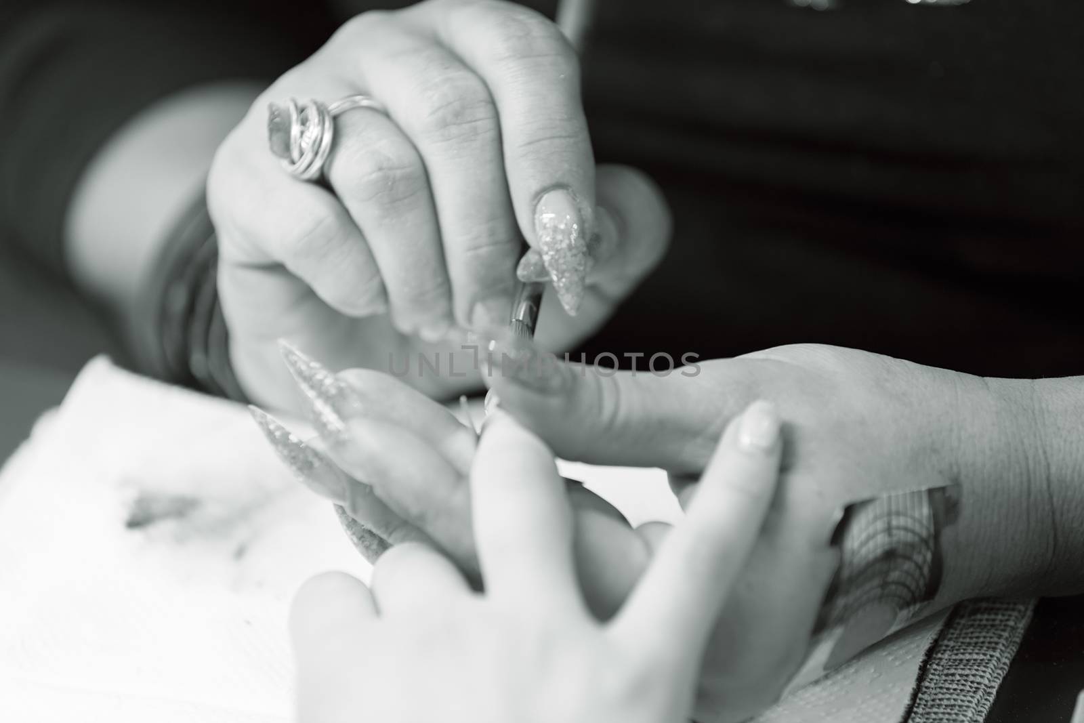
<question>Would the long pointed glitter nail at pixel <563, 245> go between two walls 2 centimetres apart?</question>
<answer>yep</answer>
